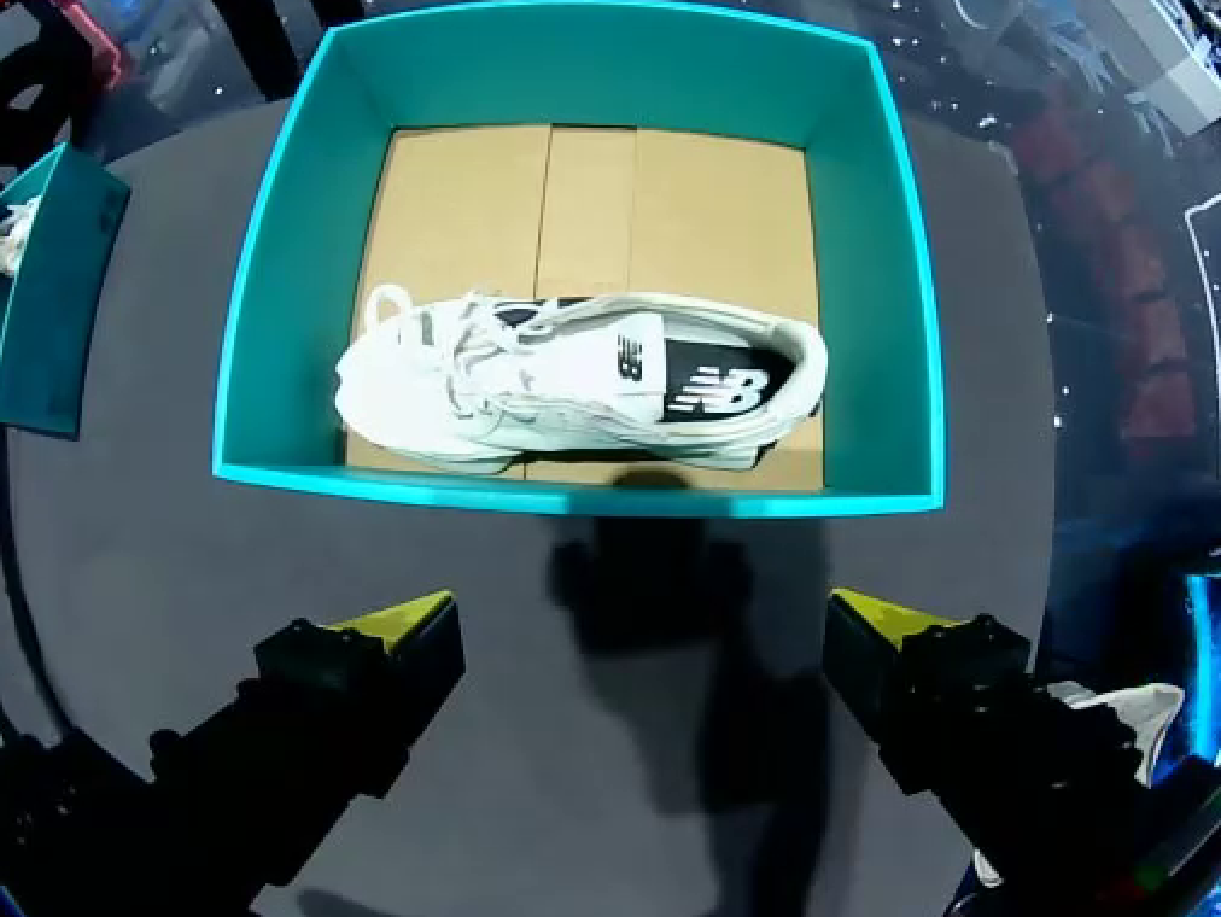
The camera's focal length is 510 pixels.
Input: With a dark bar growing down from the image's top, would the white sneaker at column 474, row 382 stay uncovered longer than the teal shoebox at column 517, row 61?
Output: yes
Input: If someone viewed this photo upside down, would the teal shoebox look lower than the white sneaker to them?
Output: yes
